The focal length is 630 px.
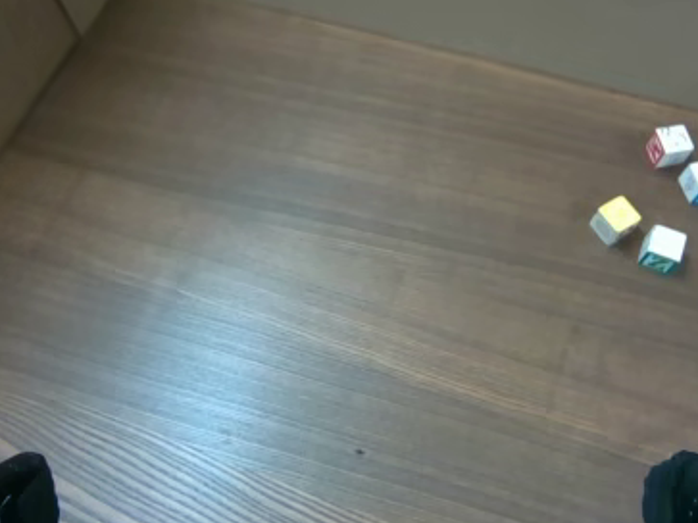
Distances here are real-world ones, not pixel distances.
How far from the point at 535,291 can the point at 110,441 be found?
41.0 cm

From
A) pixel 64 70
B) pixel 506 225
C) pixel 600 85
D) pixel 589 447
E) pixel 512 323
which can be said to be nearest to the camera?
pixel 589 447

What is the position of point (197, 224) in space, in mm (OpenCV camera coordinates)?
(-155, -38, 643)

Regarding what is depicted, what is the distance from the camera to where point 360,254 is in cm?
61.6

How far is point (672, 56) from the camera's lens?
615mm

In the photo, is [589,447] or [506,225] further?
[506,225]

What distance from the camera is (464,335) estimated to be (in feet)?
1.882

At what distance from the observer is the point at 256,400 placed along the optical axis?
558 mm

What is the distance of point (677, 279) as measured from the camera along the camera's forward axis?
0.585m

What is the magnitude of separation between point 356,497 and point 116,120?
0.486 metres

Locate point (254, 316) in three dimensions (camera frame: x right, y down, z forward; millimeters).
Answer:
(-89, 52, 593)

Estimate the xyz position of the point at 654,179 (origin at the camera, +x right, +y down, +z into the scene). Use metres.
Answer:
(0.315, -0.084, 0.634)

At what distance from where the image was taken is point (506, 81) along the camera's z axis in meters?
0.701

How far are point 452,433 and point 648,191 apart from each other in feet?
1.059

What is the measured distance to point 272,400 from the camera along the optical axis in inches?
21.95

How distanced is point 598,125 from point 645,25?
10.9 cm

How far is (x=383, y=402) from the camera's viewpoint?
551 mm

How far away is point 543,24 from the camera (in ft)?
2.099

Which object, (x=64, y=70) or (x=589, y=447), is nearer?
(x=589, y=447)

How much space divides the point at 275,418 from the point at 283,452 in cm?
3.1

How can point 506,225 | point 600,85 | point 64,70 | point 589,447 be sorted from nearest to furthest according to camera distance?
point 589,447 → point 506,225 → point 600,85 → point 64,70

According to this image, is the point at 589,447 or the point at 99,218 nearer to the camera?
the point at 589,447

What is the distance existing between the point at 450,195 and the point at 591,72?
0.213 m
